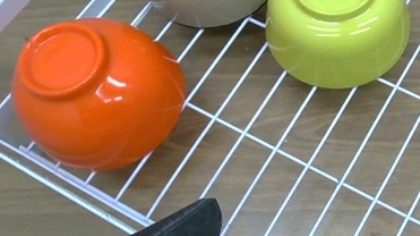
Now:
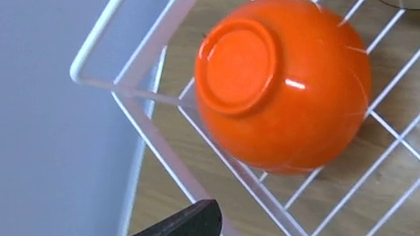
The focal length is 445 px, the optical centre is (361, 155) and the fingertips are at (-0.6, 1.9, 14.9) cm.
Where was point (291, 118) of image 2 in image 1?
[117, 102]
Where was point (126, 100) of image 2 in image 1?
out of view
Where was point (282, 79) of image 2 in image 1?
[108, 71]
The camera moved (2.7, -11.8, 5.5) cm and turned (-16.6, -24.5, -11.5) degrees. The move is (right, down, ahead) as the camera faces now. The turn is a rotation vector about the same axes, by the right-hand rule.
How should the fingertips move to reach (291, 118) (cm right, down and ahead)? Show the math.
Same point in image 1: (117, 102)
Lens distortion: small
With the camera's turn undone = (117, 102) rotated by (16.6, 24.5, 11.5) degrees = (344, -52)
Parallax in y = -52 - 118 = -170 px
Pixels from centre = -52 - 155 = -207 px
Depth = (focal length * move down - pixels from centre * move ahead) / parallax = (445 * (-11.8) - (-207) * 5.5) / (-170) = (-5251 - (-1138.5)) / (-170) = -4112.5 / (-170) = 24.2 cm
Right of the camera = (x - centre x) * depth / focal length = (291 - 361) * 24.2 / 445 = -3.8 cm
Down from the camera = (y - centre y) * depth / focal length = (118 - 155) * 24.2 / 445 = -2.0 cm
From the fingertips = (right, down, depth) - fingertips = (-3.8, -2.0, 24.2) - (-0.6, 1.9, 14.9) = (-3.2, -3.9, 9.3) cm
Between the fingers? no
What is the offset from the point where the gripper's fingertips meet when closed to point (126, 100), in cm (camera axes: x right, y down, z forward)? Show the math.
Same point in image 1: out of view, so can't triangulate
Depth ~ 26.1 cm
Right of the camera ~ -14.0 cm
Down from the camera ~ -3.2 cm
From the fingertips = (right, down, depth) - fingertips = (-14.0, -3.2, 26.1) - (-0.6, 1.9, 14.9) = (-13.4, -5.1, 11.2) cm
Between the fingers? no
